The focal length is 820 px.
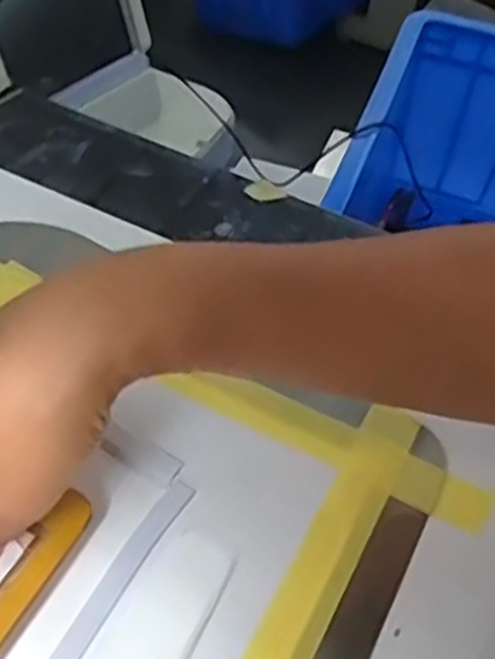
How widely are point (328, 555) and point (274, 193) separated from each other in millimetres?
233

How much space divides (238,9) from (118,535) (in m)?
1.917

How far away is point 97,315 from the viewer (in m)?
0.260

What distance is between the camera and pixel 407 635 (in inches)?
13.14

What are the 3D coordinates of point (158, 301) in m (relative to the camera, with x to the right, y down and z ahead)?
(-0.028, -0.009, 0.262)

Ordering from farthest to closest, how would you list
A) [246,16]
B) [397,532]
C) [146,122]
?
[246,16] → [146,122] → [397,532]

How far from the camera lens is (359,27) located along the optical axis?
2.109 metres

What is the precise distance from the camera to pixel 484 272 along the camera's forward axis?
1.007 feet

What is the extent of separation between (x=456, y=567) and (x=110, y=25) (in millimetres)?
526

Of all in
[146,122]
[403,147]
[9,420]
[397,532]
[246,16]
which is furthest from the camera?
[246,16]

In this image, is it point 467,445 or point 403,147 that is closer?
point 467,445

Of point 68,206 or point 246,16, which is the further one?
point 246,16

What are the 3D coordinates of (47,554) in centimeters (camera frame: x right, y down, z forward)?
(-7.7, 8.7, 31.7)

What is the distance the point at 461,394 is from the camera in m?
0.320

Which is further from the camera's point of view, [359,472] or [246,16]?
[246,16]

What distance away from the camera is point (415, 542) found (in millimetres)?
356

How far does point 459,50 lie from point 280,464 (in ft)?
1.807

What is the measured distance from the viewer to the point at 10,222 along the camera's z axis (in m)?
0.462

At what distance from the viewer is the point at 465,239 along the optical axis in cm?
30.4

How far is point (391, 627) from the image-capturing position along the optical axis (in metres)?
0.335

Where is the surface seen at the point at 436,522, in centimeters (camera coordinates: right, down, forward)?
(8.1, 8.3, 36.4)

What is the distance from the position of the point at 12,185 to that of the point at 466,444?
294 mm

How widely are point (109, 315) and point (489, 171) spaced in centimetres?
70.6
